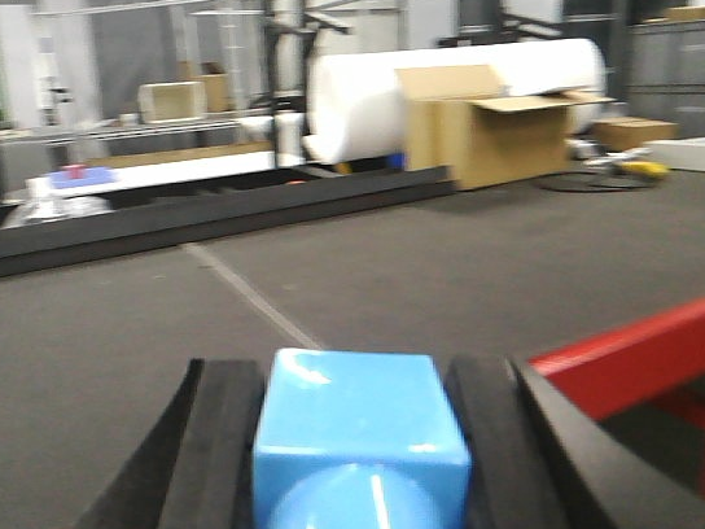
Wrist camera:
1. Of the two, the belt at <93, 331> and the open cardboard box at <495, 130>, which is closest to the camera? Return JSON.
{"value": "belt"}
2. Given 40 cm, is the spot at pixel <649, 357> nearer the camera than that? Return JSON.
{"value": false}
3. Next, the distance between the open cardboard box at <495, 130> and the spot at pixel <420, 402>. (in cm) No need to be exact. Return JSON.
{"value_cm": 171}
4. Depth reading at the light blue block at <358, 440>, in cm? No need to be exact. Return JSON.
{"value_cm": 9}
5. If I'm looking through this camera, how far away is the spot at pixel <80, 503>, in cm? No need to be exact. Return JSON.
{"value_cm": 60}
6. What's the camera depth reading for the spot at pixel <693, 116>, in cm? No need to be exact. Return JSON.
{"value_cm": 209}
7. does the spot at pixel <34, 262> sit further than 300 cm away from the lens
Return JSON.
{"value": false}
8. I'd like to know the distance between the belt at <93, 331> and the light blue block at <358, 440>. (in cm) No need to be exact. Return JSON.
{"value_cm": 98}
